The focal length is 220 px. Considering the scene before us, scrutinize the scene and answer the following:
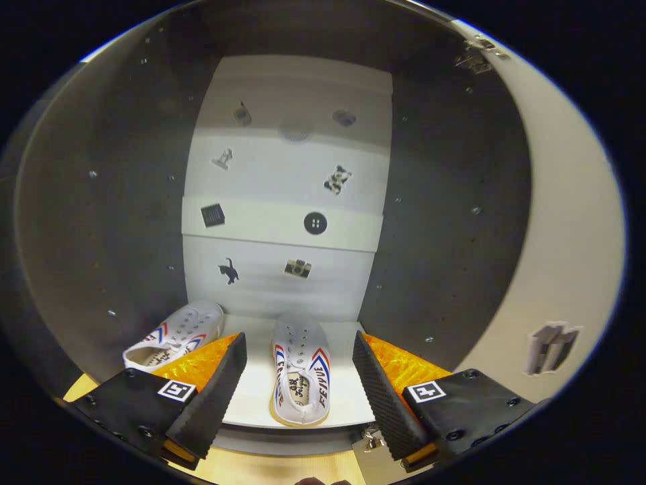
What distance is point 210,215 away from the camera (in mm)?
330

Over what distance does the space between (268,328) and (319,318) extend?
0.346 feet

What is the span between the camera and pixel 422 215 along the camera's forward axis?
26.4cm

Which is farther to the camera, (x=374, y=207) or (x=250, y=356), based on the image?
(x=374, y=207)

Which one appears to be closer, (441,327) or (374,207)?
(441,327)

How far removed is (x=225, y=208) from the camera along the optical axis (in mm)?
332

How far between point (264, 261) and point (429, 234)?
0.261m

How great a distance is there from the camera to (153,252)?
0.239 metres

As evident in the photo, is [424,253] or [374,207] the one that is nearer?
[424,253]

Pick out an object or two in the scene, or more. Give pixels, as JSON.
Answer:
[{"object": "cabinet door", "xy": [570, 256]}, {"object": "door handle", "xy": [551, 347]}, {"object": "hinge", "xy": [476, 57]}, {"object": "open shoe cabinet", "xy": [106, 222]}]

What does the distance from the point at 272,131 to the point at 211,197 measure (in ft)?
0.534

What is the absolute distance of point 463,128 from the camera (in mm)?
171

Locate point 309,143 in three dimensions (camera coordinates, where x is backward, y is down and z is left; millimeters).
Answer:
(-331, -187, 20)

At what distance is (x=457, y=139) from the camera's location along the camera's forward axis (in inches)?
7.34

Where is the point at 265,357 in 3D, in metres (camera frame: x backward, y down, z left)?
(-0.269, 0.189, 0.080)

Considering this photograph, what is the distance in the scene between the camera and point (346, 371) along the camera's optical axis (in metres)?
0.263

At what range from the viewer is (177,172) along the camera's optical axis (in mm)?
275

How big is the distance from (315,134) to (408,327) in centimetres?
36.3
